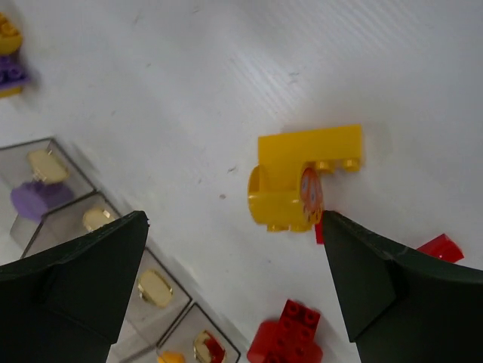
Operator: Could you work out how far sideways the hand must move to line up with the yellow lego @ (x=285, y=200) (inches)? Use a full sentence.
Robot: For the fingers to line up with the yellow lego @ (x=285, y=200), the hand should shift 1.2 inches to the right.
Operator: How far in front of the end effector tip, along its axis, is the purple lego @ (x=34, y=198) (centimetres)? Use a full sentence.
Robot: The axial distance from the jaws to the purple lego @ (x=34, y=198) is 10.8 centimetres.
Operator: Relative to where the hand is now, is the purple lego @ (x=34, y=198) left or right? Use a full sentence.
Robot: In the photo, the purple lego @ (x=34, y=198) is found to the left of the gripper.
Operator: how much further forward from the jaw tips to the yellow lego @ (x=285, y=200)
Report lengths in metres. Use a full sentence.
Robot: The approach-axis offset between the TCP and the yellow lego @ (x=285, y=200) is 0.017 metres.
